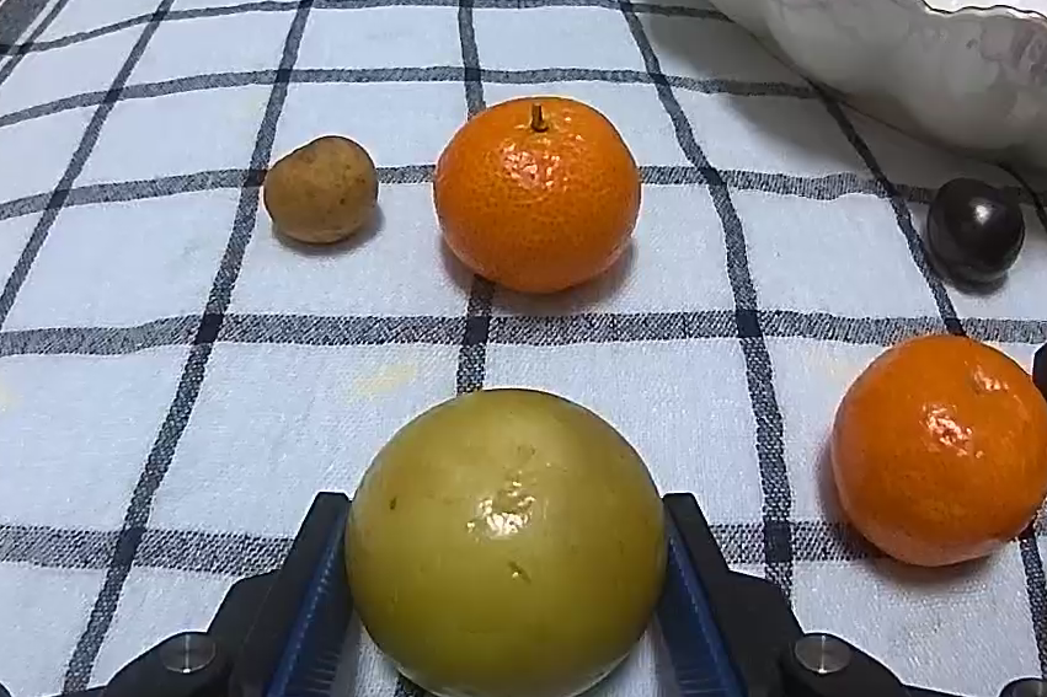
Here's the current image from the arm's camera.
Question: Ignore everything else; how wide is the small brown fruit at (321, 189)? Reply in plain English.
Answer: Measured across, the small brown fruit at (321, 189) comes to 1.1 in.

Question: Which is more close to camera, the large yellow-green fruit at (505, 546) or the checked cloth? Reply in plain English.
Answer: Weighing the large yellow-green fruit at (505, 546) against the checked cloth for camera distance, the nearer is the large yellow-green fruit.

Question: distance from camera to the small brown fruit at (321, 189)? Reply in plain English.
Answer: The distance between the lens and the small brown fruit at (321, 189) is 6.6 in.

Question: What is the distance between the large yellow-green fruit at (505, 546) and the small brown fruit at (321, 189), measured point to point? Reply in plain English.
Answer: The actual distance between the large yellow-green fruit at (505, 546) and the small brown fruit at (321, 189) is close to 4.2 in.

